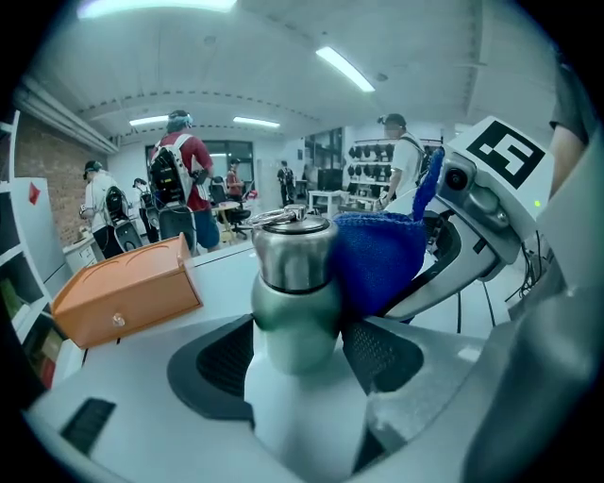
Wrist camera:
<question>Estimate the distance from the camera to pixel (221, 298).</question>
<answer>7.9 inches</answer>
<question>How far away does pixel (408, 258) sit from the point where this was shot?</question>
<answer>2.8 inches</answer>
<question>Is pixel (309, 304) nearer to the point the photo was taken from than pixel (203, 275)? True or false?</question>
<answer>true</answer>
<question>What is the distance between pixel (309, 304) and pixel (270, 308), measured point to point?</question>
<answer>0.9 inches</answer>
<question>Which is farther away in this picture, pixel (270, 308) or pixel (288, 112)?</question>
<answer>pixel (288, 112)</answer>
<question>What depth does the camera see pixel (374, 241) at?</question>
<answer>2.9 inches</answer>
